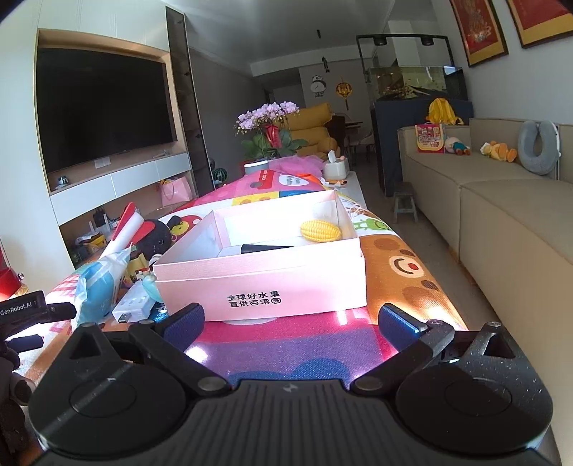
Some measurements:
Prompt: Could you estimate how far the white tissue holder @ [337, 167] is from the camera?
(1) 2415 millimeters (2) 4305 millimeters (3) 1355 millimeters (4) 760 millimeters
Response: 3

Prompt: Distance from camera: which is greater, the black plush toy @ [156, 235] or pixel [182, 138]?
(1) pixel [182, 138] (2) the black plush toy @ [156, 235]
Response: 1

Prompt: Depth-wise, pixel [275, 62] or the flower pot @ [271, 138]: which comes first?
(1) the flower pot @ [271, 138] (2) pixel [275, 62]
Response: 1

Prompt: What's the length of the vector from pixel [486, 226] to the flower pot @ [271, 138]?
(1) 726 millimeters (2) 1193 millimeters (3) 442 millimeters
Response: 2

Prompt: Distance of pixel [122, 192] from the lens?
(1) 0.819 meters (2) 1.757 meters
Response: 2

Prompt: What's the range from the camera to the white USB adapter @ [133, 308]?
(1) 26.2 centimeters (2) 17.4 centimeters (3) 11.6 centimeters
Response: 1

